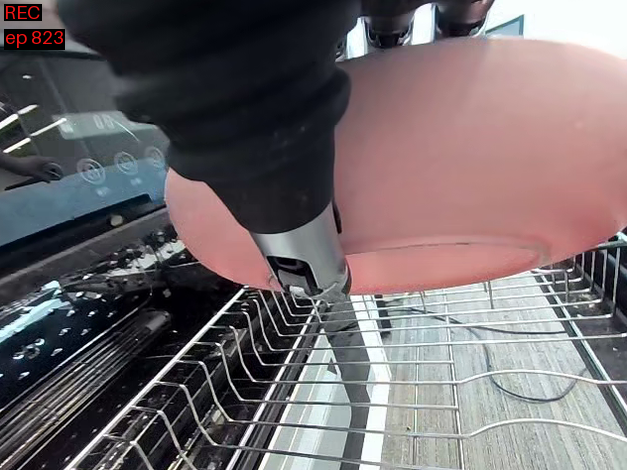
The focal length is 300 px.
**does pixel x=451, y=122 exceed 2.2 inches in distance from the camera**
yes

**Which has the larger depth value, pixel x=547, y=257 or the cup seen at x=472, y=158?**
pixel x=547, y=257

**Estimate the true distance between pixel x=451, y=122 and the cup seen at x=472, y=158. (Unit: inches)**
0.5 inches

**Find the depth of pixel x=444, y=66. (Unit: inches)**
2.8 inches

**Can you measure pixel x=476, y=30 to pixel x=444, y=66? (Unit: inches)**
2.7 inches

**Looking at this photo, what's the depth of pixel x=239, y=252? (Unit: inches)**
5.1 inches

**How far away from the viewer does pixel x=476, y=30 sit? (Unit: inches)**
4.6 inches

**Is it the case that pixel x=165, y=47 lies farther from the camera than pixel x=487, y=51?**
no

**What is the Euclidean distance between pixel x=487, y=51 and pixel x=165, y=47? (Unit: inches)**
2.7 inches

